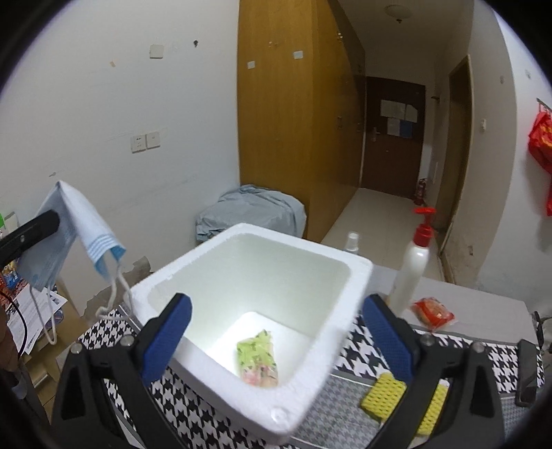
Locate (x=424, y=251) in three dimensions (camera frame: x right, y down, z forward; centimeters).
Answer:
(20.4, 2.2, 24.0)

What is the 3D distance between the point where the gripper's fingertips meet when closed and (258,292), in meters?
0.160

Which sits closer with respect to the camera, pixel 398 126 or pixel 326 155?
pixel 326 155

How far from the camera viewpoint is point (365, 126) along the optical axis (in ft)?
10.009

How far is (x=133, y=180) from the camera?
86.8 centimetres

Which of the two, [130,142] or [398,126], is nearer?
[130,142]

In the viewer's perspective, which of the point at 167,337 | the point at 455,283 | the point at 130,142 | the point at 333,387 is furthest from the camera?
the point at 455,283

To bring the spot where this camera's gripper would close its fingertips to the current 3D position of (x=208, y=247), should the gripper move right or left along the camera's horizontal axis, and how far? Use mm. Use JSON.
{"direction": "left", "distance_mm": 77}

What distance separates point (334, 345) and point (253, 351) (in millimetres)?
143

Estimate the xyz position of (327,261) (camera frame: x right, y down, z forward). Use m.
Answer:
(0.052, 0.027, 0.210)

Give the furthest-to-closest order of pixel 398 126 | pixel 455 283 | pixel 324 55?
pixel 398 126 → pixel 455 283 → pixel 324 55

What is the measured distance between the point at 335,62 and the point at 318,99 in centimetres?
59.4

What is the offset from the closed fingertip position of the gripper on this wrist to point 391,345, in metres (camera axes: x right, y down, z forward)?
(0.048, 0.011, -0.057)

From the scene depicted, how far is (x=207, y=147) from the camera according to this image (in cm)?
125.1

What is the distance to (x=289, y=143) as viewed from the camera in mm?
1298

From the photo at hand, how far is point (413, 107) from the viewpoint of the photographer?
2.443 m

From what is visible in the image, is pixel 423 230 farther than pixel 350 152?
No

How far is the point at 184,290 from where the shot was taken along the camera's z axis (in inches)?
7.74

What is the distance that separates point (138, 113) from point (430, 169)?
3.662 meters

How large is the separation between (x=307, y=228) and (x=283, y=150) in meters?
0.580

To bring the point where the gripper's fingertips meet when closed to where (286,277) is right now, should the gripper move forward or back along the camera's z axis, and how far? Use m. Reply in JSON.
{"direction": "forward", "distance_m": 0.117}

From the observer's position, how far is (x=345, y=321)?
0.135 metres

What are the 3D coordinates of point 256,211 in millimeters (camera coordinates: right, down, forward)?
(-124, -143, 1290)

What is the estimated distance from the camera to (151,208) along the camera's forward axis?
101.4cm

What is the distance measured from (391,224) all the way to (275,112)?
6.232 ft

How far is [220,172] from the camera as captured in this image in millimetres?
1425

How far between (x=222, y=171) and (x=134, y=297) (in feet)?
4.606
